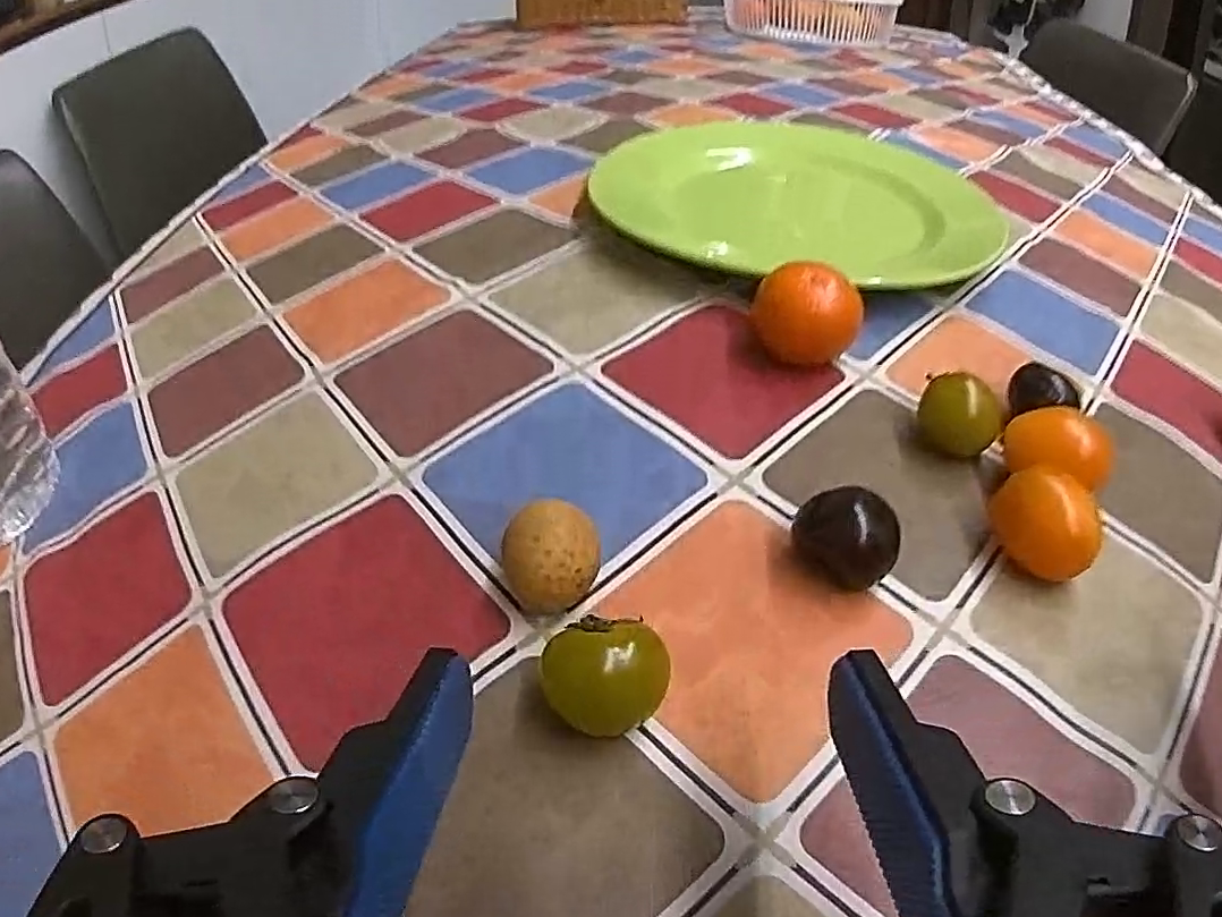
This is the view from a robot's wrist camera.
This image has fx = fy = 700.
[request] After rotating the frame by 180°, which direction from the tan round fruit at (546, 549), left or right, would you look to find the orange at (805, 307)?
[reply] Left
[request] Listing the orange at (805, 307) and the tan round fruit at (546, 549) by position from left to right, someone accidentally reversed the order. Which ended up last, the orange at (805, 307) or the tan round fruit at (546, 549)?
[reply] The tan round fruit
